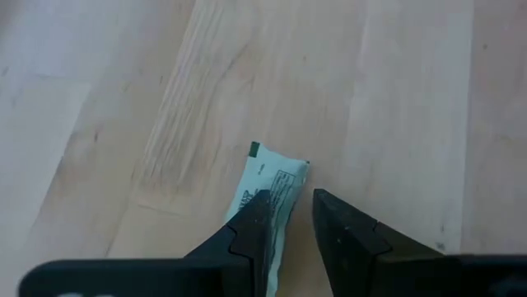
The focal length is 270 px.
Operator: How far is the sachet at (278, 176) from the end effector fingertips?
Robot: Close to 1.0 centimeters.
